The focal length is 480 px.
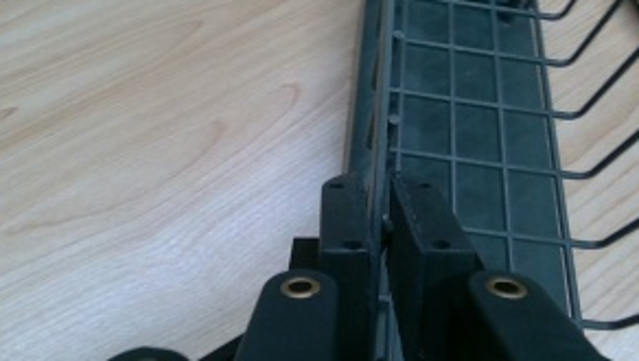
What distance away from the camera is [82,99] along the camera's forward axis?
0.749 ft

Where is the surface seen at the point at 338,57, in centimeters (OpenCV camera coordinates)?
(1.0, -6.5, 25.3)

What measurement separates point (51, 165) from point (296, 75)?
0.399ft

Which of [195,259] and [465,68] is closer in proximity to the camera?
[195,259]

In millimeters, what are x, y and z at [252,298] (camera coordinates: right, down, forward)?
(-27, 47, 190)

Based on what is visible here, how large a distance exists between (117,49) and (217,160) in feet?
0.278

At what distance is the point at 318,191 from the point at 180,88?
3.42 inches

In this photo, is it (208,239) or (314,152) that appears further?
(314,152)

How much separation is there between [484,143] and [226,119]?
12.5cm

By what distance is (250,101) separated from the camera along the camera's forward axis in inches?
9.27

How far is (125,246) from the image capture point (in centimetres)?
19.7

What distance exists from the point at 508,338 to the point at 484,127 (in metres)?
0.189

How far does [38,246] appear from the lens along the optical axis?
194 mm

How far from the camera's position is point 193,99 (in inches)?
9.20

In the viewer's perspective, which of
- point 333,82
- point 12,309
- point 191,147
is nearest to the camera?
point 12,309

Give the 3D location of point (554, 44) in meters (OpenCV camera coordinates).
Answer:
(0.136, -0.078, 0.271)

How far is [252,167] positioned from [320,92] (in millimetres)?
55

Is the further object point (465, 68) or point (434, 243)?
point (465, 68)

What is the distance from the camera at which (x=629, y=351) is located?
192 mm

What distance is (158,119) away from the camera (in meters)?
0.227

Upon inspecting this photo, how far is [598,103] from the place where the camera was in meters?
0.250

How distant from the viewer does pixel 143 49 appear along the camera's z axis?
245 millimetres

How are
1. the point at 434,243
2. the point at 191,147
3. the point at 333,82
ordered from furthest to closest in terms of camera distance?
the point at 333,82 > the point at 191,147 > the point at 434,243
